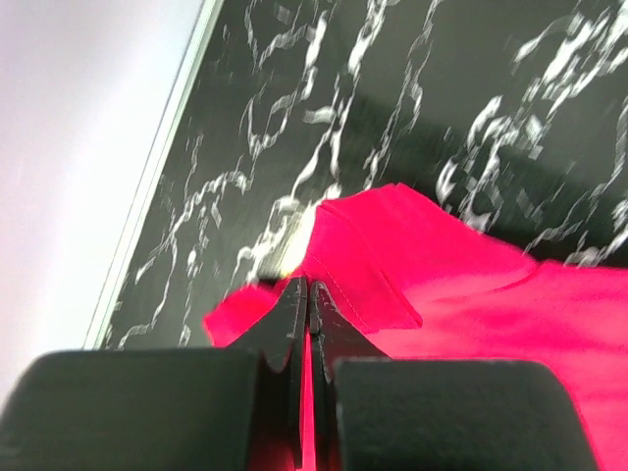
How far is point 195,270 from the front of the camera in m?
0.335

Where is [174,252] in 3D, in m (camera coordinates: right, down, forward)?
(-0.124, 0.012, 0.336)

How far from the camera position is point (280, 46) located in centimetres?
29.3

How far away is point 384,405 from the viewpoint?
3.5 centimetres

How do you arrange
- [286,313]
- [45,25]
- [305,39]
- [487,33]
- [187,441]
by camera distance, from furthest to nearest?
[305,39] → [487,33] → [45,25] → [286,313] → [187,441]

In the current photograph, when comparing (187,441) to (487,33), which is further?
(487,33)

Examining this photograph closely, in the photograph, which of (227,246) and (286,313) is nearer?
(286,313)

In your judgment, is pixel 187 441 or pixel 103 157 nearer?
pixel 187 441

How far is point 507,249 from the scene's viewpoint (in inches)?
11.16

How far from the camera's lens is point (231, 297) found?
1.078 feet

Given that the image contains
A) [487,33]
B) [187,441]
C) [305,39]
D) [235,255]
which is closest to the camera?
[187,441]

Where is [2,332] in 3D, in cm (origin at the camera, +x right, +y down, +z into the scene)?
(-24.6, 7.3, 29.7)

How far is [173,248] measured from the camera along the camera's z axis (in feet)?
1.101

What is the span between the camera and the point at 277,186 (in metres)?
0.310

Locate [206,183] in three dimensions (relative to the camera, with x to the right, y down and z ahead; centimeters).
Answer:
(-9.1, -4.7, 32.1)

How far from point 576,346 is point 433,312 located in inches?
4.29

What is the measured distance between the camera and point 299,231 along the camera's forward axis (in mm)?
312

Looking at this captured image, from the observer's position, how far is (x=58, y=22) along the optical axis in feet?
0.724

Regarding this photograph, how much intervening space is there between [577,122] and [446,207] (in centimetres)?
10.5

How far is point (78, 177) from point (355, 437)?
323mm

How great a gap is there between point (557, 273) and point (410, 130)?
149 millimetres

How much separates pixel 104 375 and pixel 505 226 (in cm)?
29.5

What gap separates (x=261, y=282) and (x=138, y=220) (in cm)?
12.3
